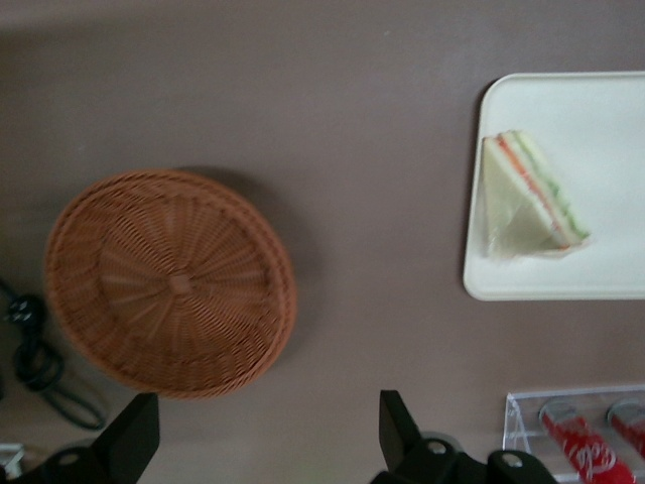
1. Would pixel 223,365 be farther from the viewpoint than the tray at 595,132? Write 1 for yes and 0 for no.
1
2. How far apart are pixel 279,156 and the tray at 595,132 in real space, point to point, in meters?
0.36 meters
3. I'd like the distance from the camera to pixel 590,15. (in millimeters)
404 millimeters
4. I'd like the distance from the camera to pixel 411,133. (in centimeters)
44 centimeters
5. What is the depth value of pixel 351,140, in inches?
18 inches
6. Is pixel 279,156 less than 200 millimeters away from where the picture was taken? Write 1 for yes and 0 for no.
0
